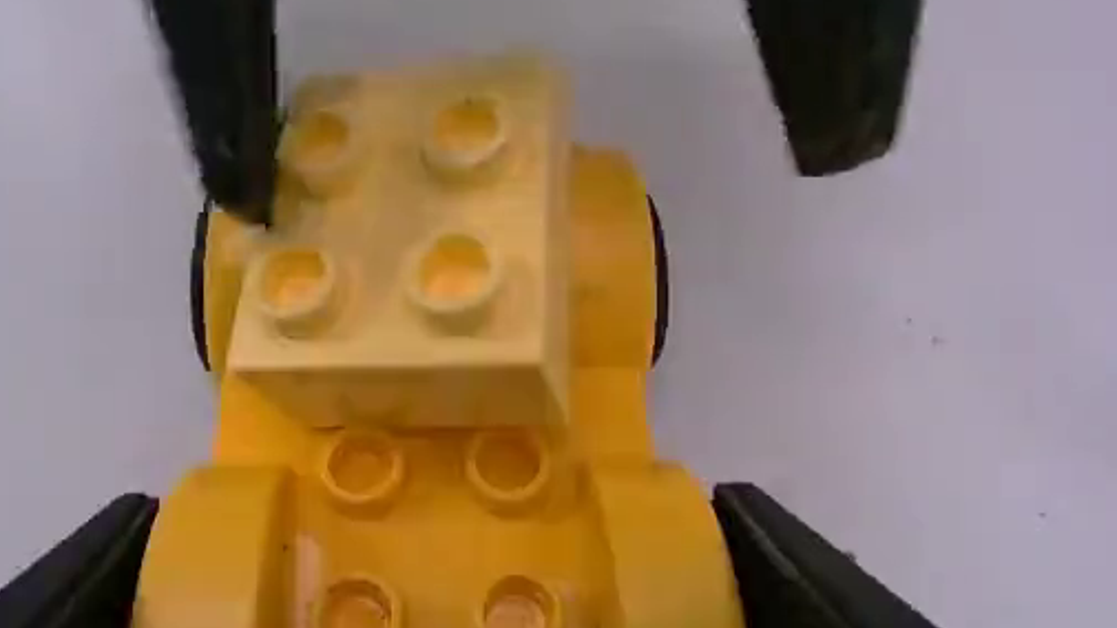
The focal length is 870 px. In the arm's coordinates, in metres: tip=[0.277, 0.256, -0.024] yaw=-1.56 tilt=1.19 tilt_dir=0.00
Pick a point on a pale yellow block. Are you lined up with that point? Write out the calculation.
Pale yellow block: at (401, 235)
Spot straight below the gripper: (442, 540)
Error right in the image ≈ -0.005 m
Error up in the image ≈ 0.023 m
Image right, in the arm's axes = (cos(yaw), sin(yaw)) = (cos(-1.56), sin(-1.56)) = (0.011, -1.000)
Image up, in the arm's axes = (-sin(yaw), cos(yaw)) = (1.000, 0.011)
Move = error right × image right + error up × image up = -0.005 × (0.011, -1.000) + 0.023 × (1.000, 0.011) = (0.023, 0.005) m
Goal = tip + move = (0.277, 0.256) + (0.023, 0.005) = (0.300, 0.261) m
Length of the move = √(0.023² + 0.005²) = 0.024 m
Lined up (within 0.02 m)? 0.024 ≥ 0.02, so no
